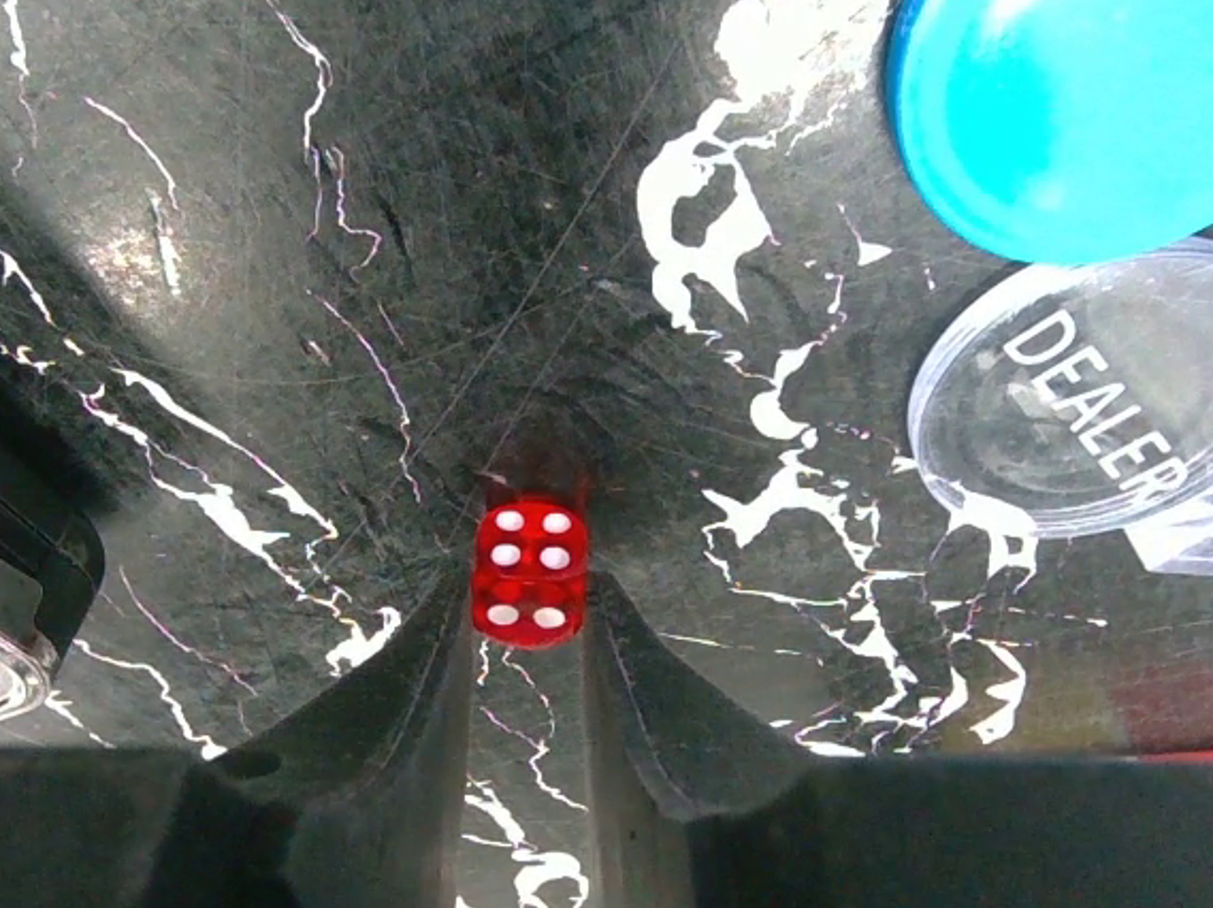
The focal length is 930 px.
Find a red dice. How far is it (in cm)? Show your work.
Pixel: (534, 531)
Edges: (526, 647), (532, 500)
Size in the image = √((532 − 526)² + (647 − 500)²) = 147 px
Real size ≈ 2.3 cm
Distance from the camera = focal length × real size / size in the image = 930 × 2.3 / 147 = 14.6 cm
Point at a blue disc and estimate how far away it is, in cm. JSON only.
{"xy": [1118, 88], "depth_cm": 9.9}
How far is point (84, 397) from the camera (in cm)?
14.1
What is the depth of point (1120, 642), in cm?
17.0
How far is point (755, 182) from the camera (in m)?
0.113
